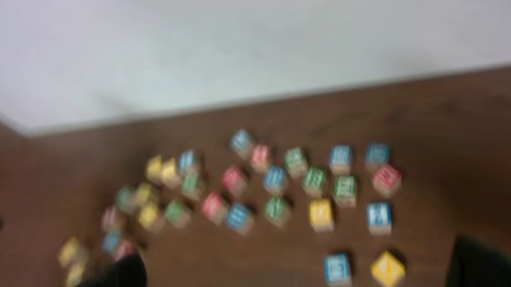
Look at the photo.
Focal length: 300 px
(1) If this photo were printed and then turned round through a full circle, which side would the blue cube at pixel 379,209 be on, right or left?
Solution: Right.
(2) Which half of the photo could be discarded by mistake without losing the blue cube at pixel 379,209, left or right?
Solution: Left.
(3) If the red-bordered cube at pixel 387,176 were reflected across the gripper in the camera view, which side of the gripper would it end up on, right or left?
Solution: Left.
